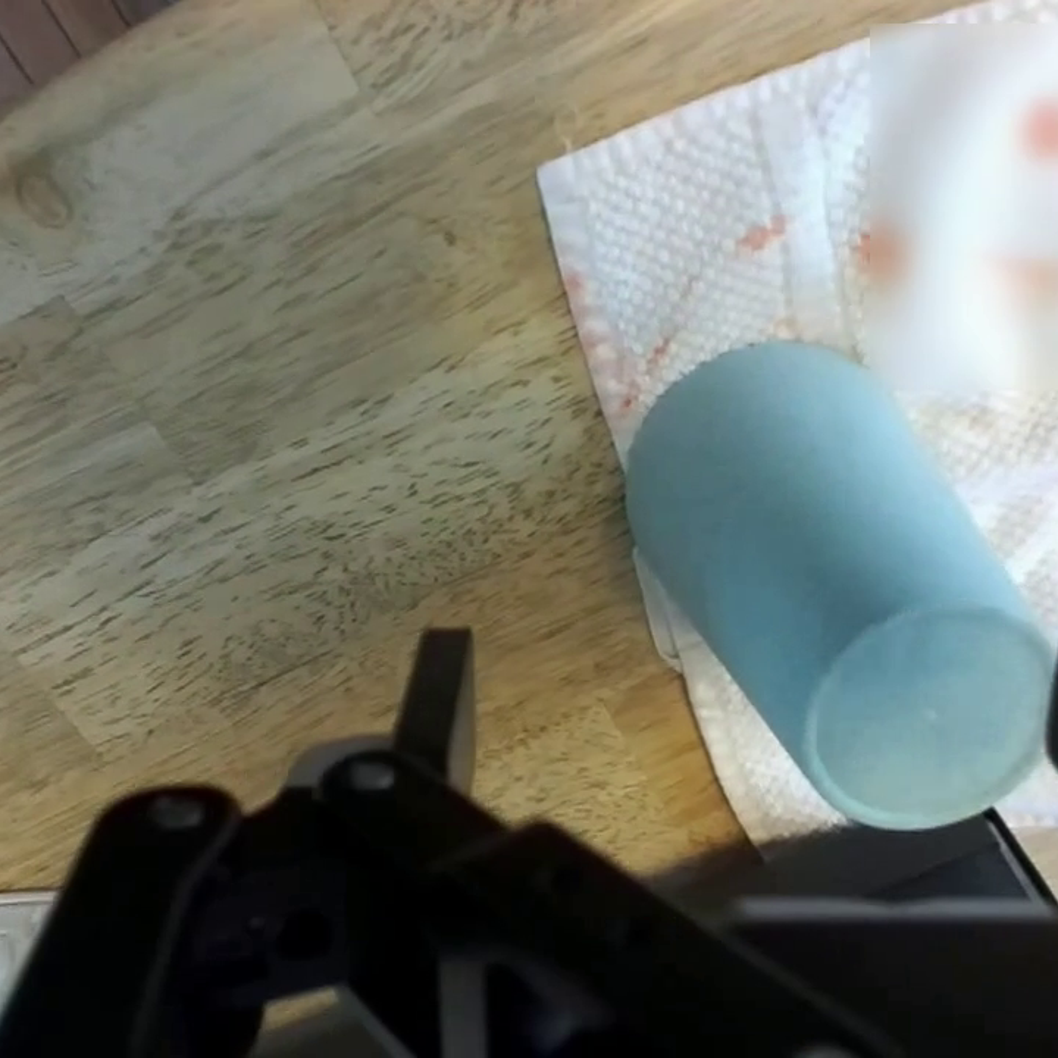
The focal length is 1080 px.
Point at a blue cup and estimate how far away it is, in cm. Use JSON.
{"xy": [816, 553], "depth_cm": 22.5}
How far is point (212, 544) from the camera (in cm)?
33.5
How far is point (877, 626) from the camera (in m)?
0.200
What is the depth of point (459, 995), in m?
0.097
